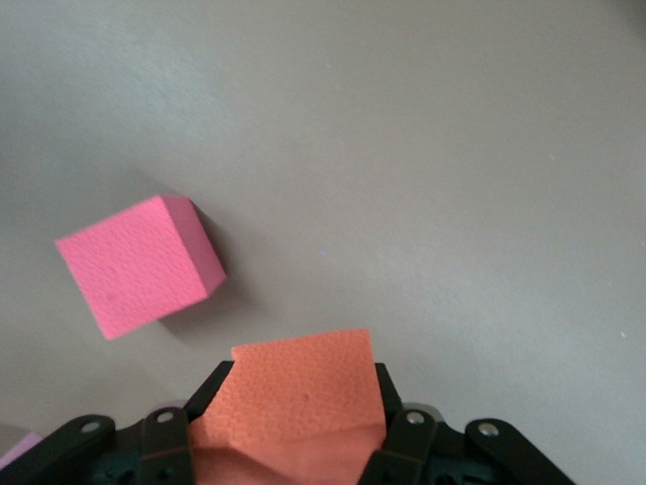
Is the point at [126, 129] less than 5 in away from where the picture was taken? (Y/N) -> N
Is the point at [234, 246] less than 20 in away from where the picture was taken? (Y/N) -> Y
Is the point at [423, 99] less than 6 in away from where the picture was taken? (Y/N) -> N
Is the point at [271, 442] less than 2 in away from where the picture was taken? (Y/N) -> N
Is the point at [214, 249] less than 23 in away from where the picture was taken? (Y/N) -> Y
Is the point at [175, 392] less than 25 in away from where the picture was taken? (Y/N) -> Y
